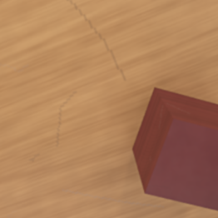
is the camera less than 60 mm away from the cube at (x=190, y=150) Answer: No
210 mm — is point (x=153, y=7) closer than that to the camera? Answer: Yes
Distance of point (x=87, y=95) from the lens (millimeters)? Answer: 100 mm
Estimate how far from the lens point (x=139, y=208) is. (Unit: millimeters) Answer: 118 mm
What's the z-distance of point (x=89, y=45) from the camera (millimeters)? Answer: 94 mm
Report the depth value at point (x=146, y=142). (Unit: millimeters) Answer: 96 mm
Taking 200 mm as the threshold, is point (x=47, y=8) beyond it from the camera? Answer: No
What's the depth of point (x=96, y=141) in this frame (millimeters)? Answer: 107 mm
